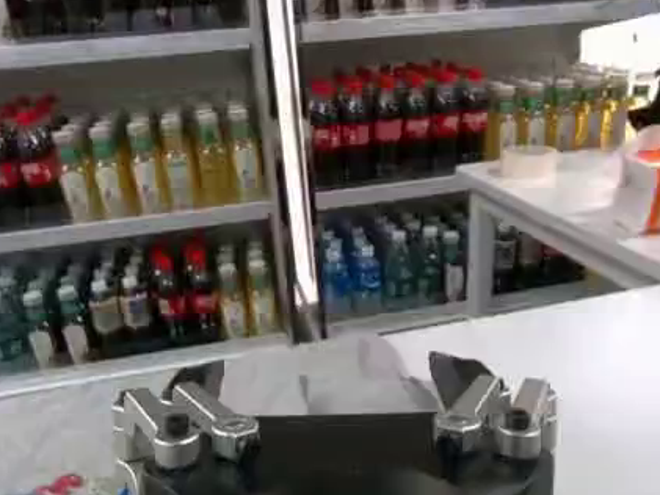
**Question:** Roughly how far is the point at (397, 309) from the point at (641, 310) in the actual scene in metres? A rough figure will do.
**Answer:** 0.8 metres.

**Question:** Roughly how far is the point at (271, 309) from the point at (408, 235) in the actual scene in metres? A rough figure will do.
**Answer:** 0.4 metres.

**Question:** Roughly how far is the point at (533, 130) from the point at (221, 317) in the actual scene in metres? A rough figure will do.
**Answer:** 0.9 metres.

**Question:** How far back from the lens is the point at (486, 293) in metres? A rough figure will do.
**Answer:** 1.1 metres.

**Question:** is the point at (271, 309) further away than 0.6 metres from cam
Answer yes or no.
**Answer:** Yes.

